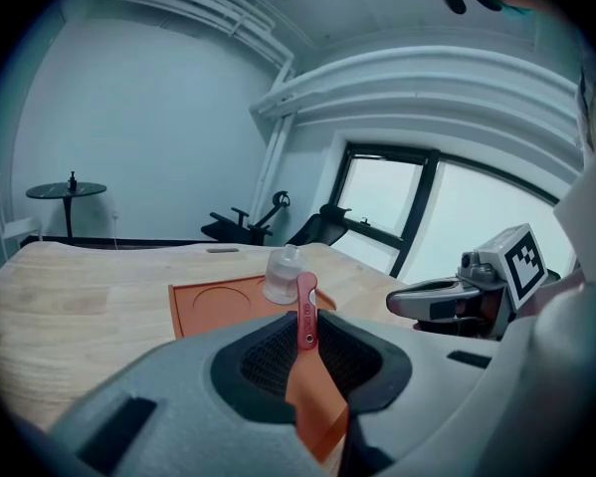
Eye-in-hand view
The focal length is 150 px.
depth of the spot at pixel [266, 201] (m) = 1.85
depth of the spot at pixel [425, 240] (m) = 1.06
depth of the spot at pixel [201, 183] (m) = 1.60
